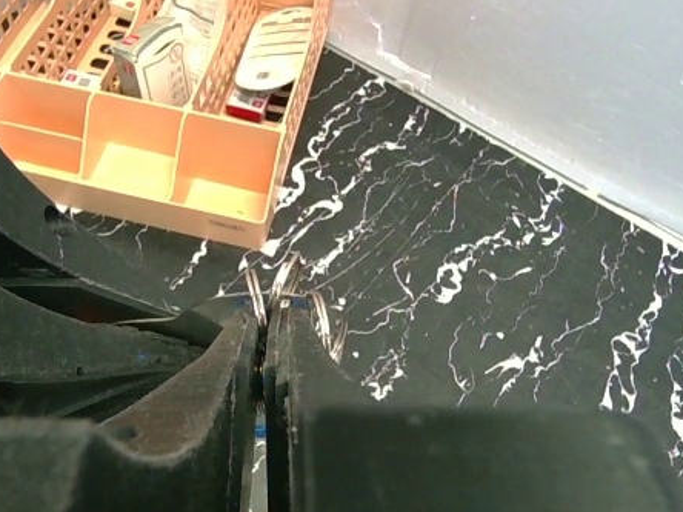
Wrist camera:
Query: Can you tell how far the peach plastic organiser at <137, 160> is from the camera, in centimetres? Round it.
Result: 53
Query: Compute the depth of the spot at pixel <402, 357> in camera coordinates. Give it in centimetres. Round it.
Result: 50
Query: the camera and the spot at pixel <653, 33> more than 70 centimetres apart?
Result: No.
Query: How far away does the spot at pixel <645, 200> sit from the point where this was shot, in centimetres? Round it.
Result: 62
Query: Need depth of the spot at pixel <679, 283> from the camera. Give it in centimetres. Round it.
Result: 58
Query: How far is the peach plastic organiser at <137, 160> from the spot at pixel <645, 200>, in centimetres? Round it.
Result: 49
